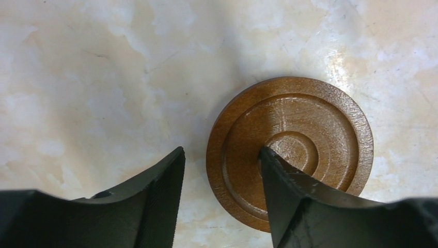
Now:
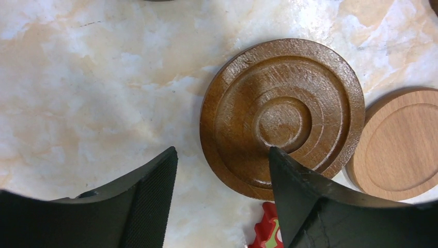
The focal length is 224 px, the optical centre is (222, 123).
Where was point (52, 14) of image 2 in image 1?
[190, 218]
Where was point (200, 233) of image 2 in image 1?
out of view
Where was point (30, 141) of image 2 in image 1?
out of view
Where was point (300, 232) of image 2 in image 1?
on the gripper
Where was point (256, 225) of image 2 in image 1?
out of view
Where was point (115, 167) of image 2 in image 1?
out of view
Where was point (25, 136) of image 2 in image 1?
out of view
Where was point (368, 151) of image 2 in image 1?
out of view
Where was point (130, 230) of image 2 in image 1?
on the gripper
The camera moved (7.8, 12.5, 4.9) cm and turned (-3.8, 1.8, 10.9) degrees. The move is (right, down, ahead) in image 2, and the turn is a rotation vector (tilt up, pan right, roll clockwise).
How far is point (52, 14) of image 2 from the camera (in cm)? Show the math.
Match in image 1: (190, 218)
Lens distortion: small
Without the rotation = (190, 218) rotated by (3.8, -1.8, -10.9) degrees = (201, 206)
Shift in y = 206 - 14 = 192 px
Pixels from centre = 206 - 123 = 83 px
Depth = (focal length * move down - pixels from centre * move ahead) / shift = (224 * 12.5 - 83 * 4.9) / 192 = (2800 - 406.7) / 192 = 2393.3 / 192 = 12.5 cm
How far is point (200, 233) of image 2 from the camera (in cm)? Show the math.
Match in image 1: out of view, so can't triangulate
Depth ~ 17.6 cm
